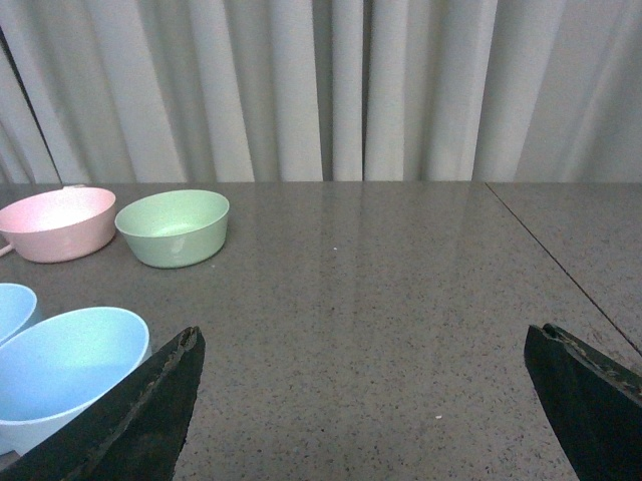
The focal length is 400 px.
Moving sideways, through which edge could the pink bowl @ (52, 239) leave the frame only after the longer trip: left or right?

right

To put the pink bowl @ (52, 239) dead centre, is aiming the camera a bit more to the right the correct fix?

no

